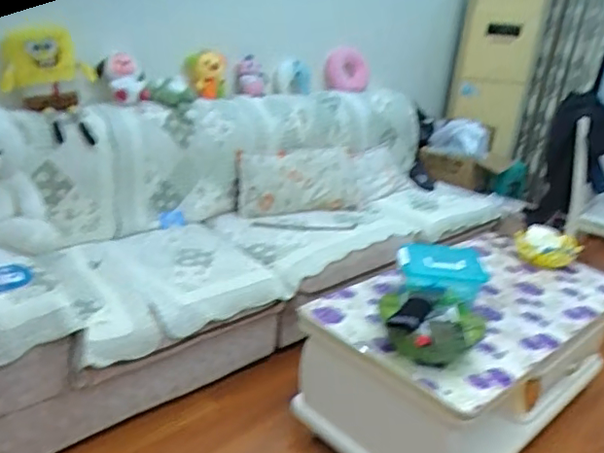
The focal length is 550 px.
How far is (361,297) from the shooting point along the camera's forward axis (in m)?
1.871

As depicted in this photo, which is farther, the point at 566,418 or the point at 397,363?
the point at 566,418

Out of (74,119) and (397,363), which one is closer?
(397,363)

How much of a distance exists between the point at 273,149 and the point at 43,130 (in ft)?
4.087

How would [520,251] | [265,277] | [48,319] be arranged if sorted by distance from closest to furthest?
[48,319] < [265,277] < [520,251]

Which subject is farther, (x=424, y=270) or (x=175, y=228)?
(x=175, y=228)

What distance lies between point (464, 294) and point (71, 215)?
1.403 metres

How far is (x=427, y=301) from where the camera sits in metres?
1.597

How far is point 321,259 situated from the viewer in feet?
7.610

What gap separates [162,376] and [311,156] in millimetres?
1365

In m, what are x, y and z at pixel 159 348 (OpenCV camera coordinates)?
(-0.435, 0.374, 1.667)

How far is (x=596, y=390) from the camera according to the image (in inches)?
92.54

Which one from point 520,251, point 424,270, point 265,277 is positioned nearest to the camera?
point 424,270

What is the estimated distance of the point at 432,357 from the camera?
1.564 meters

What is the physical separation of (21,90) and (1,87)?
0.071m

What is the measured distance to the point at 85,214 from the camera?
1956 mm

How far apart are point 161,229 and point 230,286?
0.450 meters

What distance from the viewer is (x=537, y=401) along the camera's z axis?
2.021 meters

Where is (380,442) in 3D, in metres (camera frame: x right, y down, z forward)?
(0.235, 0.650, 1.674)

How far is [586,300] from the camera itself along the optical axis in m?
2.106

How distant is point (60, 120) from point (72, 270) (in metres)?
0.513

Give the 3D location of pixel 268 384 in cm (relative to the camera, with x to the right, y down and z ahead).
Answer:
(-12.4, 58.8, 204.9)

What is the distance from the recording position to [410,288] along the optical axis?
6.072ft
